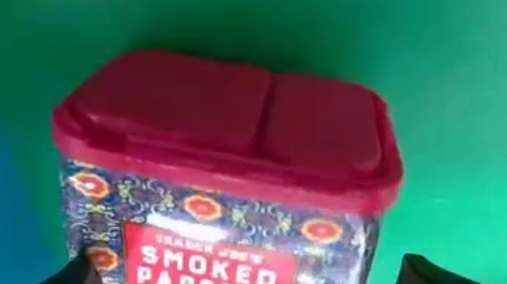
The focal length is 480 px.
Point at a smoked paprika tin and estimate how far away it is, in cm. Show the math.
Position in the image: (221, 239)
Edges: (65, 216), (369, 268)
Apparent size = sqrt((369 - 65)^2 + (268 - 216)^2) = 308 px
Actual size ≈ 6.4 cm
Depth = focal length * actual size / apparent size = 480 * 6.4 / 308 = 10.0 cm
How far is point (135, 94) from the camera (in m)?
0.104
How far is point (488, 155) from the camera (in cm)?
13.2
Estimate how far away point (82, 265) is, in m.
0.098
